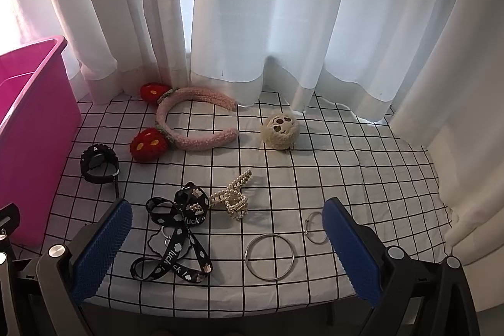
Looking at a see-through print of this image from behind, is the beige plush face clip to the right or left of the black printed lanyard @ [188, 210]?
left

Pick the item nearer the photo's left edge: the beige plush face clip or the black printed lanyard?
the black printed lanyard

